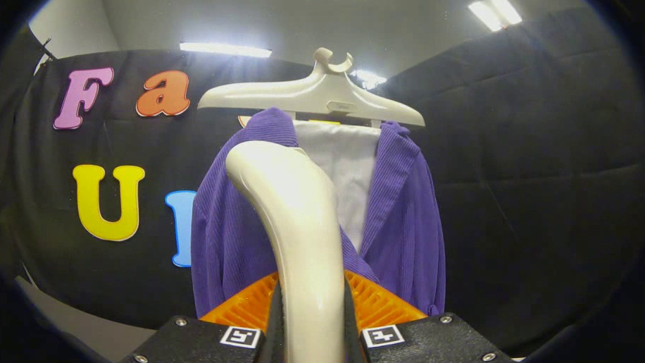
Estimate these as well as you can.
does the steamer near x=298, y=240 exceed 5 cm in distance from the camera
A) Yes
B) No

A

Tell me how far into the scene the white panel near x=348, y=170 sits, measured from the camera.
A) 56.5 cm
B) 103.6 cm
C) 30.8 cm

C

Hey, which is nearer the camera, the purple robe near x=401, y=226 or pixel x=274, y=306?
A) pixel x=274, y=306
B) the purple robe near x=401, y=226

A

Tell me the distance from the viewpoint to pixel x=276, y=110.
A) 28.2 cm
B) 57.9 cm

A

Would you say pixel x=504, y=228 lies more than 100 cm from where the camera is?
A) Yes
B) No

B

